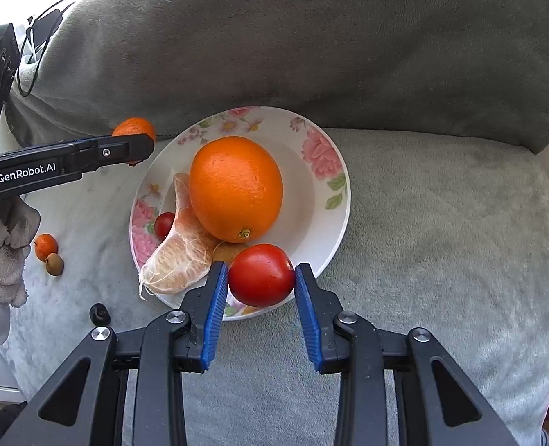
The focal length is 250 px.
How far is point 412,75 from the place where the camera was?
14.3cm

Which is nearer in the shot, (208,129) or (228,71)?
(228,71)

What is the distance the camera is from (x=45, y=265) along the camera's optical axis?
21.7 centimetres

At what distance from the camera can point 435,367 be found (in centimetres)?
5.4

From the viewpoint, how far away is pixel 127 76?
16.6 cm

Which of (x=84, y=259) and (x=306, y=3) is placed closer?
(x=306, y=3)

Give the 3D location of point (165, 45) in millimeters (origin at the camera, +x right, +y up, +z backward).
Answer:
(-81, 135, -143)

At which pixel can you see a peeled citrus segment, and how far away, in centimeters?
[179, 250], 15.5 centimeters

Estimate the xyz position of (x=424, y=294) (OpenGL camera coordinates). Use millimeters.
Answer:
(105, -51, -149)

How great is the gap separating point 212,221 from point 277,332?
0.087 meters

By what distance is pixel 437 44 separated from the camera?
0.359 ft

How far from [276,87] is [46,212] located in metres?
0.407

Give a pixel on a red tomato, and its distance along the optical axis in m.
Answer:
(261, 274), 0.109 m

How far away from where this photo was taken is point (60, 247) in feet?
0.820

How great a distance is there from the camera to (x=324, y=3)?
108mm

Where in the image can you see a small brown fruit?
(226, 251)

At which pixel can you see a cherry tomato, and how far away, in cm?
(163, 224), 18.2 cm

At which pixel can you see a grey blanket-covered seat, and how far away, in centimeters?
(441, 254), 15.5 centimeters

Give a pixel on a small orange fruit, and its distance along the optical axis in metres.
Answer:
(45, 245), 0.232 metres

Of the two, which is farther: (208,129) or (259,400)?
(208,129)

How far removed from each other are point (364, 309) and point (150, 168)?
0.214 m

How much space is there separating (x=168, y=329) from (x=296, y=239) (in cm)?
11.6

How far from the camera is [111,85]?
17.4 cm
